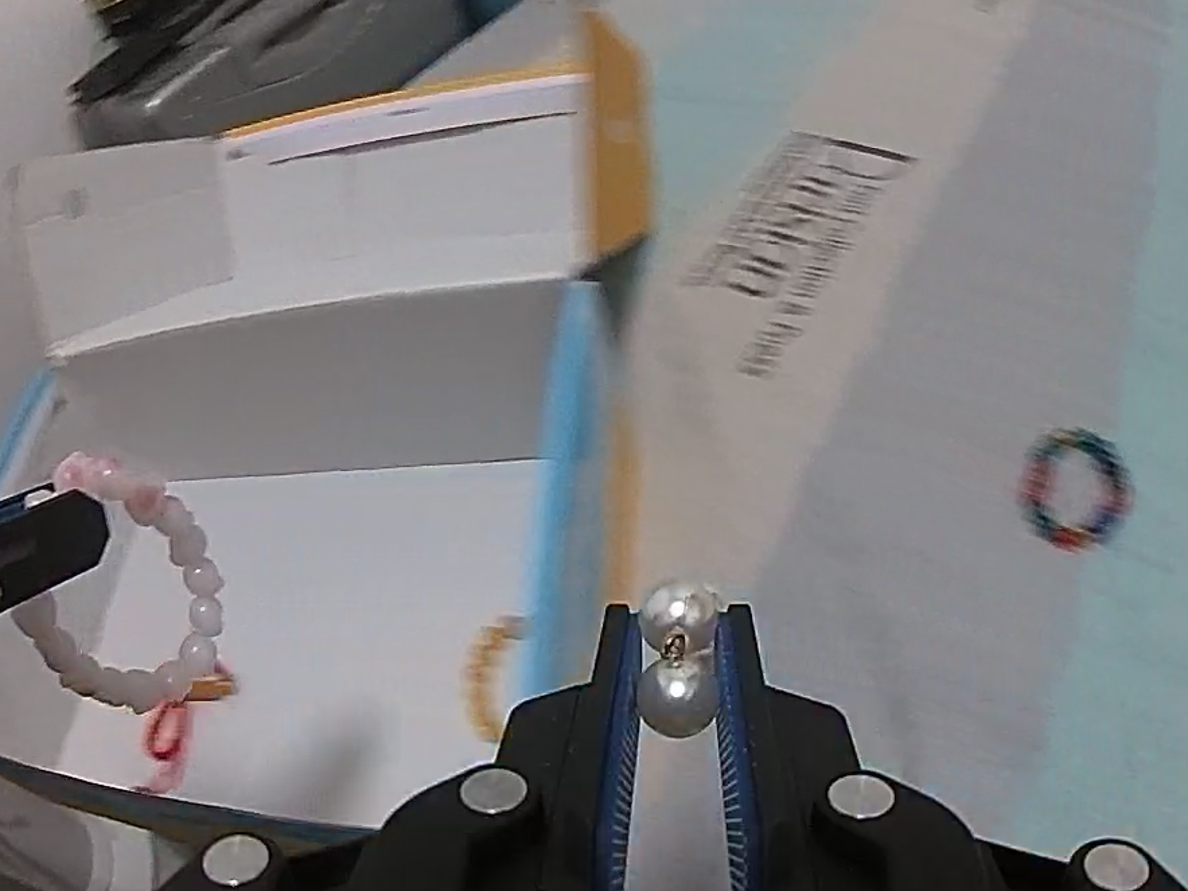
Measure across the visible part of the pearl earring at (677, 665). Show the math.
Actual size ≈ 2.3 cm
Edge pixels: (675, 738), (681, 583)
Apparent size = √((681 - 675)² + (738 - 583)²) = 155 px
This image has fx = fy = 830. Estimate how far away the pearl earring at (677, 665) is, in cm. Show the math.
Distance = focal length · actual size / apparent size = 830 · 2.3 / 155 = 12.3 cm
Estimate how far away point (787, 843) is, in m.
0.071
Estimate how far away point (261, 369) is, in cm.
39.1
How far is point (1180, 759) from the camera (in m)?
0.286
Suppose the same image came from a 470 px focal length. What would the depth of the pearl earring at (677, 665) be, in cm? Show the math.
Distance = focal length · actual size / apparent size = 470 · 2.3 / 155 = 7.0 cm
